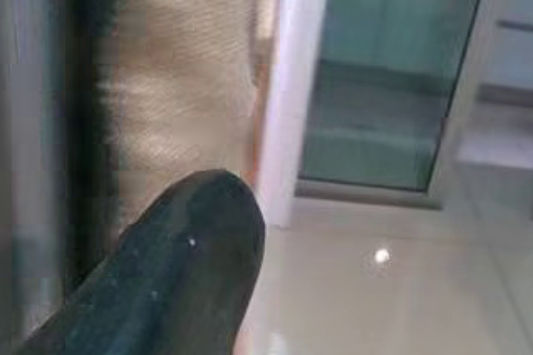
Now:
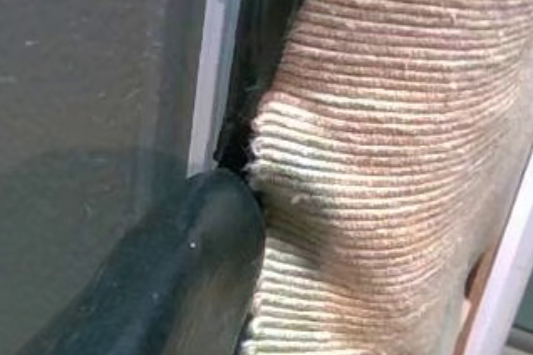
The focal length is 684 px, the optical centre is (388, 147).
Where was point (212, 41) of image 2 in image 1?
out of view
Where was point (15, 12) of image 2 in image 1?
out of view
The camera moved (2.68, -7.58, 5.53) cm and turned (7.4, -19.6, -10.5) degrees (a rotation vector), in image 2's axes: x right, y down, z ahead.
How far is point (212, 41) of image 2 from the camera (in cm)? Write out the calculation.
In image 1: out of view, so can't triangulate
Estimated depth ≈ 9.6 cm
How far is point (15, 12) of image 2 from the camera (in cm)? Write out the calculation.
In image 1: out of view, so can't triangulate
Estimated depth ≈ 10.3 cm
